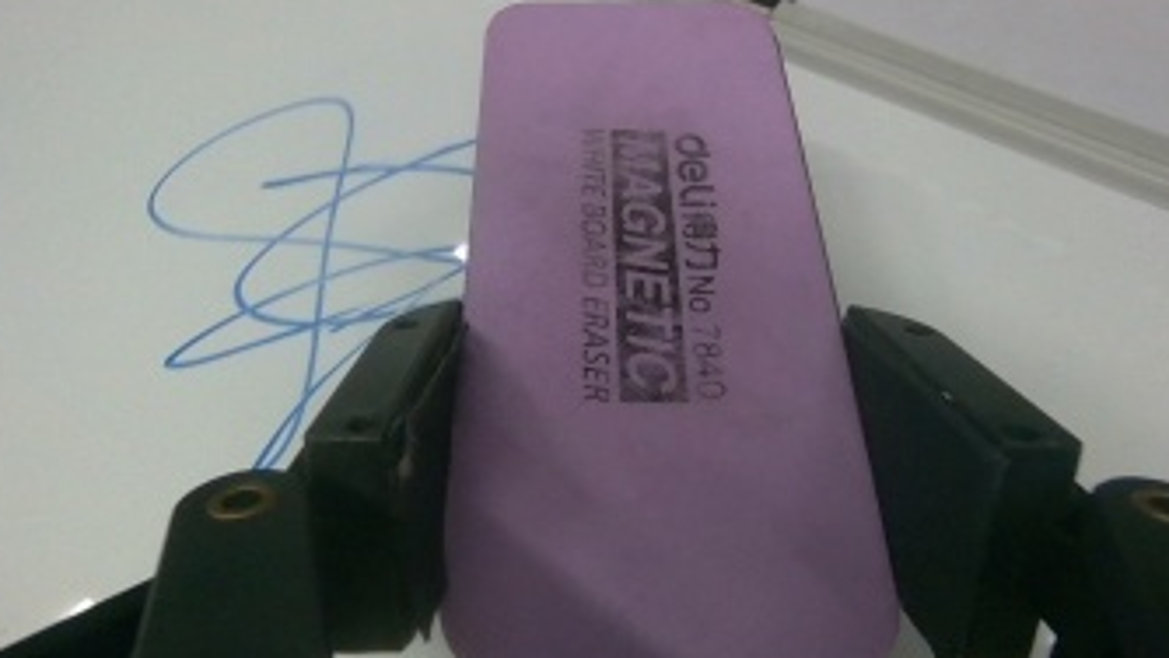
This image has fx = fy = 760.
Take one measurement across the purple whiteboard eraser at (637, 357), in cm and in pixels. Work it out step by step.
Actual size ≈ 4.7 cm
Opposite edges: (463, 357), (845, 357)
Apparent size = 845 − 463 = 382 px
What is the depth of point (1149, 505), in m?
0.065
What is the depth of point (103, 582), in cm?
13.9
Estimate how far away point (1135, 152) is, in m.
0.159
